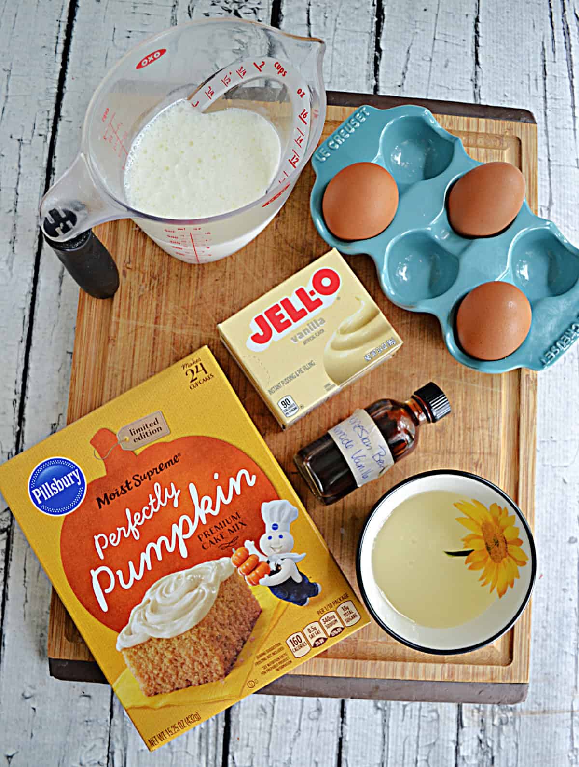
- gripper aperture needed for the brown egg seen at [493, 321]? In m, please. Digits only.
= 0.044
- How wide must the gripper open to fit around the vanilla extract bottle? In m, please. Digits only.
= 0.038
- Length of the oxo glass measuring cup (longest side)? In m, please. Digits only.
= 0.196
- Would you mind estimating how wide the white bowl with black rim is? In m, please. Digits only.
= 0.106
